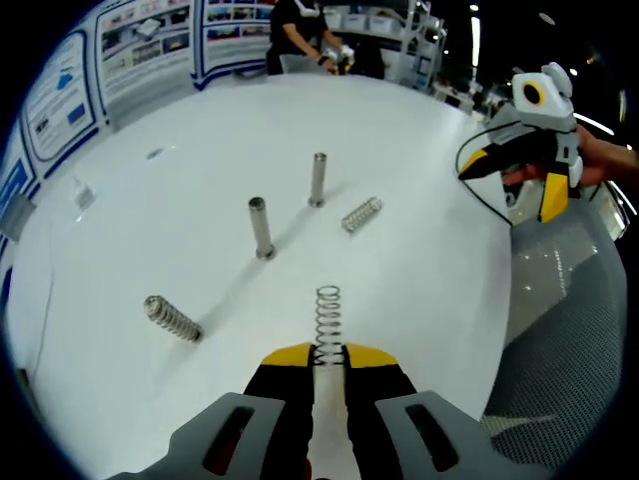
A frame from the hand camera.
Prompt: Find the depth of the point at 249,99. Use centimeters. Round it. Number only.
Response: 50

Prompt: Can you tell how much farther the camera is from the point at 384,76 than from the point at 491,333? Use centimeters. Round it. Number only.
Response: 149

Prompt: What's the spatial distance between the point at 453,363 and the spring-wrapped post near 172,318? Use centimeters. Round it. Number only.
Response: 20

Prompt: what is distance of the point at 453,363 to the camera
Use centimeters. Round it. Number only.
Response: 13

Prompt: Tell me the distance from the viewpoint to the spring-wrapped post near 172,318. Use centimeters. Round it. Number only.
Response: 9

Prompt: Tell me: the point at 400,336 or the point at 473,239, which is nearer the camera?
Response: point at 400,336

